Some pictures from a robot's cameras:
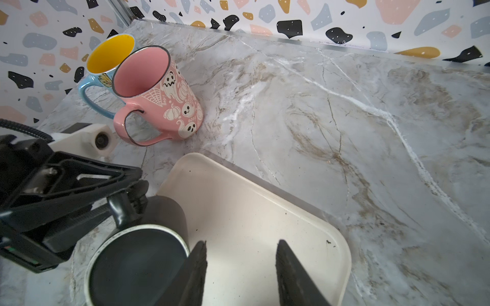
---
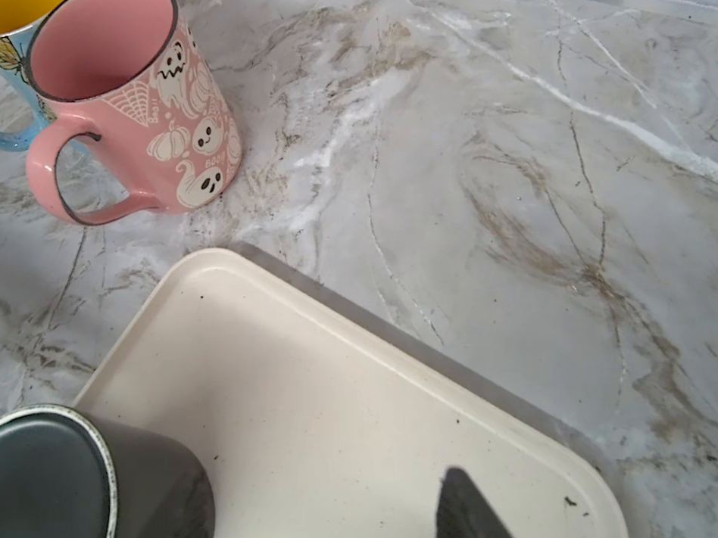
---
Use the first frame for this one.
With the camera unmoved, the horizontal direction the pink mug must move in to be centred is right.
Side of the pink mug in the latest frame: left.
